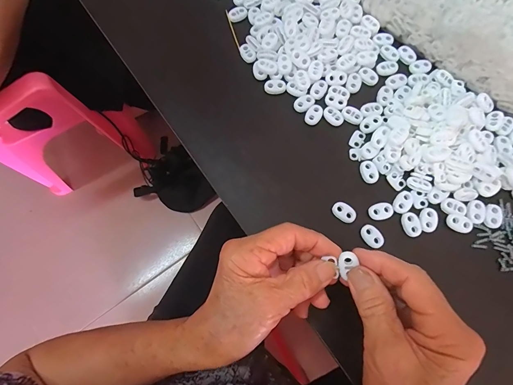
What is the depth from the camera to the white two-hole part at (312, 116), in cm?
31.3
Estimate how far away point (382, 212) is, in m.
0.28
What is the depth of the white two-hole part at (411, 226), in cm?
28.3
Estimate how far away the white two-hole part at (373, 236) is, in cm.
28.0
